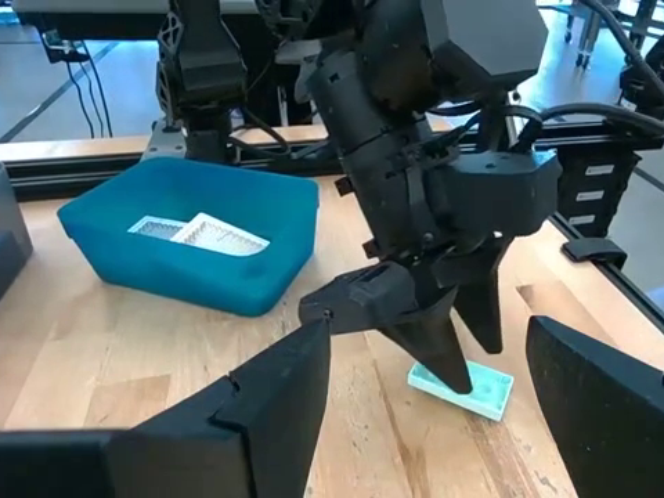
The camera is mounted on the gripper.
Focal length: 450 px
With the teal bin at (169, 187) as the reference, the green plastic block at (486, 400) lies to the right in the picture.
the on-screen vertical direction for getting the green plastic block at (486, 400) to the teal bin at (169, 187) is up
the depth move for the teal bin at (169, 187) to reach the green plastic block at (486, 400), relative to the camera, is closer
